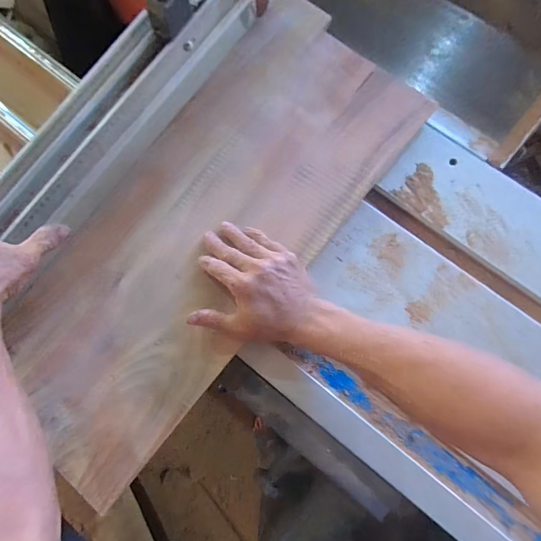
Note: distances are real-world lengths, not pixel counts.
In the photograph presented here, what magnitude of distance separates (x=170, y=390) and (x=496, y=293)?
1.366ft

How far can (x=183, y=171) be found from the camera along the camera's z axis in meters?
0.466

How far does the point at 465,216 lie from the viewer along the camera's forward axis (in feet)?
1.516

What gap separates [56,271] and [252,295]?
0.269 metres

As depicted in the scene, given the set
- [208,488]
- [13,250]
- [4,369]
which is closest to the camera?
[4,369]

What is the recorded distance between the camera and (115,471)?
38.8 cm

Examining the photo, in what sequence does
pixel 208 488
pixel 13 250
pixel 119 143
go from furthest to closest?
1. pixel 208 488
2. pixel 119 143
3. pixel 13 250

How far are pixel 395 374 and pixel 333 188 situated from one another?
0.244 meters

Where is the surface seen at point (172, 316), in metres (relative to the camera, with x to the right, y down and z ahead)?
(-0.126, 0.060, 0.436)

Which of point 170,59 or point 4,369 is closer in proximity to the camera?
point 4,369

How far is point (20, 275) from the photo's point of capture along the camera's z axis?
0.365 meters

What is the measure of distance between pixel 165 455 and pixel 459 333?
1.104 metres

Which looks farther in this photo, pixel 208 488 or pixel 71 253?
pixel 208 488

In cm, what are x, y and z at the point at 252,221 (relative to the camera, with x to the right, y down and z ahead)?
(-2.4, -6.1, 45.1)

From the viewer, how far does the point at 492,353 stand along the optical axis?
17.01 inches

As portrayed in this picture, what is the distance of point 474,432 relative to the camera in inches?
10.91

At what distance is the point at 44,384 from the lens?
0.417 meters

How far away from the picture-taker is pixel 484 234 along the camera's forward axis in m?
0.458

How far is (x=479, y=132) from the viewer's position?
19.15 inches

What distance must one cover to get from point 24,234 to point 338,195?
0.385 m

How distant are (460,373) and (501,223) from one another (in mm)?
253

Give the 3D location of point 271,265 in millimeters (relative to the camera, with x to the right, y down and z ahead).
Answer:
(0, -4, 391)
